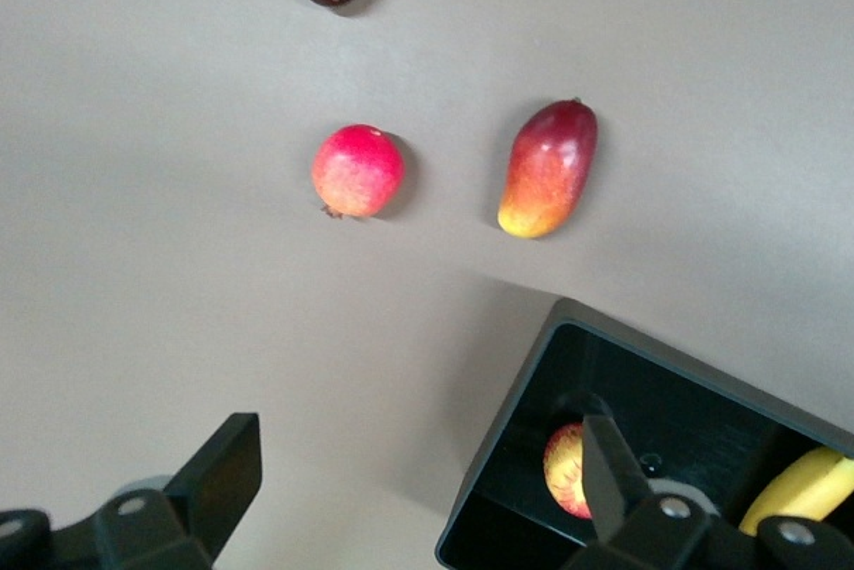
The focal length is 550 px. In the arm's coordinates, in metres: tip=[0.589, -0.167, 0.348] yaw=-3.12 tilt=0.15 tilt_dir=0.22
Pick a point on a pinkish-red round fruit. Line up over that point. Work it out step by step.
Pinkish-red round fruit: at (358, 164)
Where the gripper would land: (501, 259)
Offset right in the image: about -0.110 m
Offset up in the image: about 0.089 m
Image right, in the arm's axes = (cos(yaw), sin(yaw)) = (cos(-3.12), sin(-3.12)) = (-1.000, -0.022)
Image up, in the arm's axes = (-sin(yaw), cos(yaw)) = (0.022, -1.000)
Move = offset right * image right + offset up * image up = -0.110 * (-1.000, -0.022) + 0.089 * (0.022, -1.000) = (0.112, -0.087) m
Target = tip + move = (0.589, -0.167) + (0.112, -0.087) = (0.701, -0.254) m
Distance to move = sqrt(0.112^2 + (-0.087)^2) = 0.142 m
Lined up to begin with (within 0.02 m)? 0.142 >= 0.02, so no
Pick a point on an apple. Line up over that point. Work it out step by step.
Apple: at (561, 460)
Where the gripper would land: (501, 259)
Offset right in the image: about 0.054 m
Offset up in the image: about -0.166 m
Image right, in the arm's axes = (cos(yaw), sin(yaw)) = (cos(-3.12), sin(-3.12)) = (-1.000, -0.022)
Image up, in the arm's axes = (-sin(yaw), cos(yaw)) = (0.022, -1.000)
Move = offset right * image right + offset up * image up = 0.054 * (-1.000, -0.022) + (-0.166) * (0.022, -1.000) = (-0.058, 0.165) m
Target = tip + move = (0.589, -0.167) + (-0.058, 0.165) = (0.531, -0.002) m
Distance to move = sqrt((-0.058)^2 + 0.165^2) = 0.175 m
Lined up to begin with (within 0.02 m)? 0.175 >= 0.02, so no
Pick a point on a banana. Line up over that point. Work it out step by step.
Banana: at (815, 484)
Where the gripper would land: (501, 259)
Offset right in the image: about 0.262 m
Offset up in the image: about -0.182 m
Image right, in the arm's axes = (cos(yaw), sin(yaw)) = (cos(-3.12), sin(-3.12)) = (-1.000, -0.022)
Image up, in the arm's axes = (-sin(yaw), cos(yaw)) = (0.022, -1.000)
Move = offset right * image right + offset up * image up = 0.262 * (-1.000, -0.022) + (-0.182) * (0.022, -1.000) = (-0.266, 0.176) m
Target = tip + move = (0.589, -0.167) + (-0.266, 0.176) = (0.323, 0.009) m
Distance to move = sqrt((-0.266)^2 + 0.176^2) = 0.319 m
Lined up to begin with (within 0.02 m)? 0.319 >= 0.02, so no
